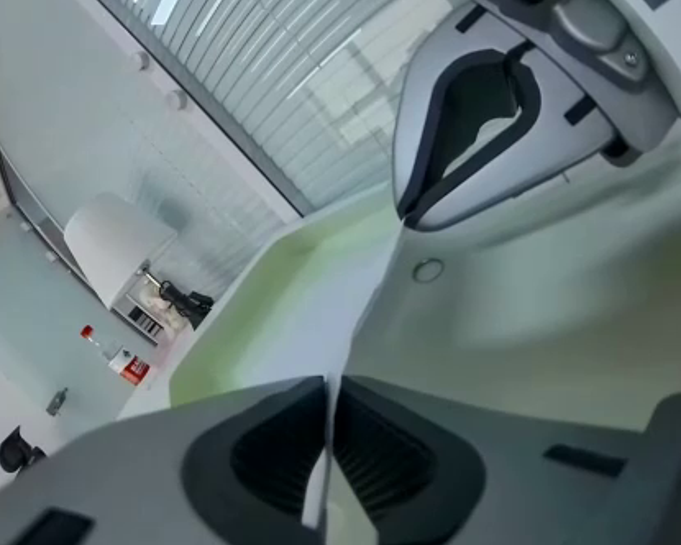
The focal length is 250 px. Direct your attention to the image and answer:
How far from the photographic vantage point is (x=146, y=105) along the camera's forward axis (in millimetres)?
290

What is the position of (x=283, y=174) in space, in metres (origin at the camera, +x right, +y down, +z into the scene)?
(-0.087, -0.150, 0.357)

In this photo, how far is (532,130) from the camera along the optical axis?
78 millimetres

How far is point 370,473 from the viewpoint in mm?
80

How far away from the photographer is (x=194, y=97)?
0.932 ft

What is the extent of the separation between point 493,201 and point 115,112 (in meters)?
0.590

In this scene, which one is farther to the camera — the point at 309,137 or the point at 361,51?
the point at 309,137

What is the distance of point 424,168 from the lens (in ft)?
0.376

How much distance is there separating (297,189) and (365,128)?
141 millimetres

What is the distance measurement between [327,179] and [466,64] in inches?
10.77

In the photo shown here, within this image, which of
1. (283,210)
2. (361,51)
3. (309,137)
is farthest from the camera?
(283,210)

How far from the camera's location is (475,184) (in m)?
0.097

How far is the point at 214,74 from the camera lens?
0.845 feet

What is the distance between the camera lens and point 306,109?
0.280m

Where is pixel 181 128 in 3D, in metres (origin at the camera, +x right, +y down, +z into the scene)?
(-0.253, -0.229, 0.315)

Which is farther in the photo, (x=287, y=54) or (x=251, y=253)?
(x=251, y=253)

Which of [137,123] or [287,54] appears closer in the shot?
[287,54]

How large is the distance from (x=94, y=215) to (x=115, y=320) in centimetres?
144.1

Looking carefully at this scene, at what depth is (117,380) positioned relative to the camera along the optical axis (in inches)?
45.78

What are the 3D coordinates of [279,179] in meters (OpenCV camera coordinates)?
(-0.094, -0.144, 0.361)

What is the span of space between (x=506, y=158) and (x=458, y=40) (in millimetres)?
64

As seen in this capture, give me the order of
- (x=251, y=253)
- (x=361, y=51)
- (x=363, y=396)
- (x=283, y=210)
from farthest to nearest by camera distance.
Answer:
(x=251, y=253) > (x=283, y=210) > (x=361, y=51) > (x=363, y=396)

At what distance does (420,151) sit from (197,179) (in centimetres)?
41.8
